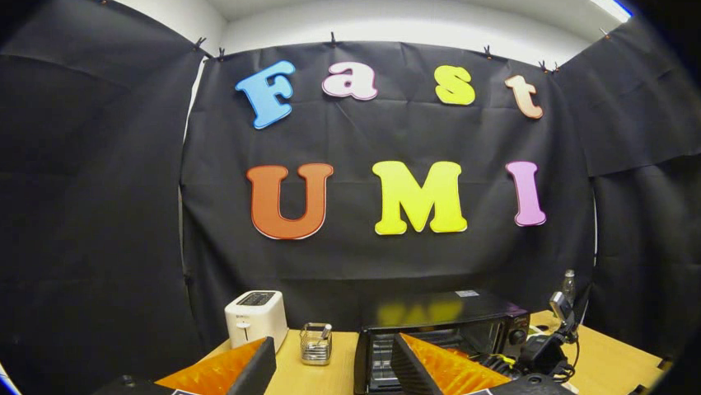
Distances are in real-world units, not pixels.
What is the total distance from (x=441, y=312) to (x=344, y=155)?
0.649 meters

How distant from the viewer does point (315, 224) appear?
84.4 cm

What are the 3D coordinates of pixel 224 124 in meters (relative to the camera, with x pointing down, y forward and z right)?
(-0.330, 0.888, -0.471)

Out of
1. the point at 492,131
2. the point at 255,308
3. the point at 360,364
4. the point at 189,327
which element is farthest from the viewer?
the point at 492,131

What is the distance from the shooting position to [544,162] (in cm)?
87.5

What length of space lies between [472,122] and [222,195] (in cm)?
98.6

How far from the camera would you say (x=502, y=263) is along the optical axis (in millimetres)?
807

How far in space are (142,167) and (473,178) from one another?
1133 mm

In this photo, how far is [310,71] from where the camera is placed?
0.958m

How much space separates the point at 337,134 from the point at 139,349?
41.86 inches

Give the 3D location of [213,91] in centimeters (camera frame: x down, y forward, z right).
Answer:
(-52.4, 91.4, -55.8)

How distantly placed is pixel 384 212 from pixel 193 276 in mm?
715

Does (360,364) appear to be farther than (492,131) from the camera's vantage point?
No

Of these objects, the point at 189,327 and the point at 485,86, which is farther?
the point at 485,86

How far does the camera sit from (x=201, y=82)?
36.03 inches

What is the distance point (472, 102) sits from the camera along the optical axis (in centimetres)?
96.3

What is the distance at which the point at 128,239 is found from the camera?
559mm

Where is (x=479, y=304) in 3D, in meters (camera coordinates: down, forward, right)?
(0.228, 0.429, 0.255)

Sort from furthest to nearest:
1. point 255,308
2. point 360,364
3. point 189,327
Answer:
1. point 189,327
2. point 255,308
3. point 360,364

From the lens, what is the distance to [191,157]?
83.6cm

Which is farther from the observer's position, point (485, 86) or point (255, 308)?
point (485, 86)

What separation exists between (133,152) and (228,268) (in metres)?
0.549

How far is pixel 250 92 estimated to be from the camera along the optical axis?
0.923m
